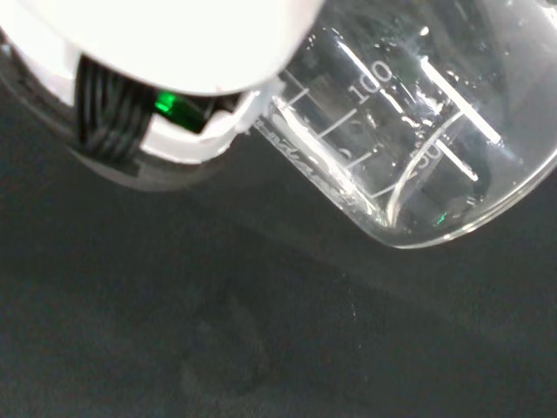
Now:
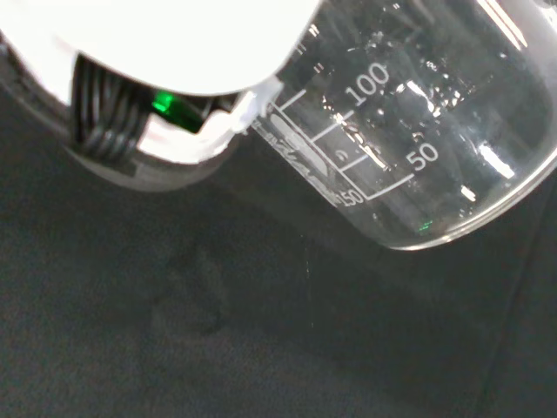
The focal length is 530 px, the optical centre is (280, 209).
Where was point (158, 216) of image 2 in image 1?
[183, 261]
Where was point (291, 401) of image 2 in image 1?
out of view
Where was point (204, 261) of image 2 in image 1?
[236, 309]
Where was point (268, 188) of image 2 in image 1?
[301, 225]
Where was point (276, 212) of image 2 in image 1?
[312, 251]
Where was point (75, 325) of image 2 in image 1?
[97, 386]
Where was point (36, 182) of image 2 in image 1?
[54, 233]
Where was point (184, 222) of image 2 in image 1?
[212, 266]
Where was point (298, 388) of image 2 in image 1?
out of view
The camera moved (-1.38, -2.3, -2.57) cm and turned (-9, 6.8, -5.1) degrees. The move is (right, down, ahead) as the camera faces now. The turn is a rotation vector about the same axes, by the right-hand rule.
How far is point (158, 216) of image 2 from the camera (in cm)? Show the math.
In image 1: (183, 261)
Lens distortion: small
With the camera's turn undone = (183, 261) rotated by (9, -6.8, 5.1) degrees = (116, 166)
Shift in y = 166 - 216 = -50 px
Pixels from centre = 166 - 209 = -43 px
Depth = (focal length * move down - pixels from centre * move ahead) / shift = (530 * (-2.3) - (-43) * (-2.57)) / (-50) = (-1219 - 110.51) / (-50) = -1329.51 / (-50) = 26.6 cm
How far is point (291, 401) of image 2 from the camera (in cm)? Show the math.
In image 1: out of view, so can't triangulate
Depth ~ 29.6 cm
